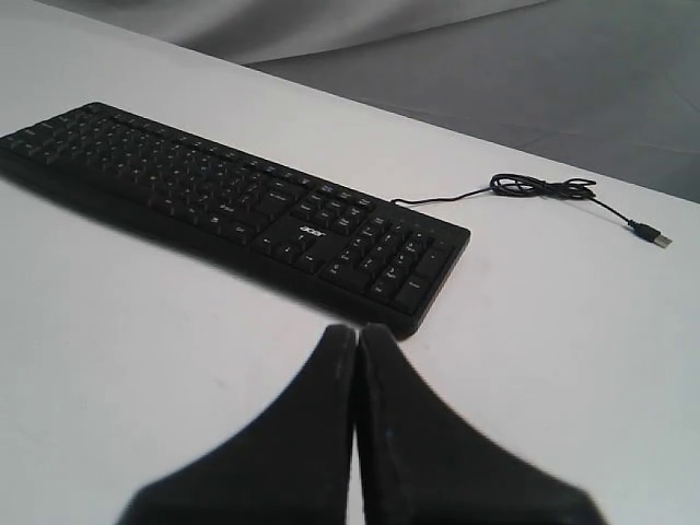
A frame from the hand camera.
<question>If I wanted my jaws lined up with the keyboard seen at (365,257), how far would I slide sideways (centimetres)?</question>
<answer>right: 1.4 cm</answer>
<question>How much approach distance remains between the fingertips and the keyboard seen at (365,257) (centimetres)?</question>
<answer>27.7 cm</answer>
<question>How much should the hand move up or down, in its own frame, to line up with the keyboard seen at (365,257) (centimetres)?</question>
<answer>down: 8.1 cm</answer>
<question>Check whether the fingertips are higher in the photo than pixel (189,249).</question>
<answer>no</answer>
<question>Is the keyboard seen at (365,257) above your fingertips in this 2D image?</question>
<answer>yes</answer>
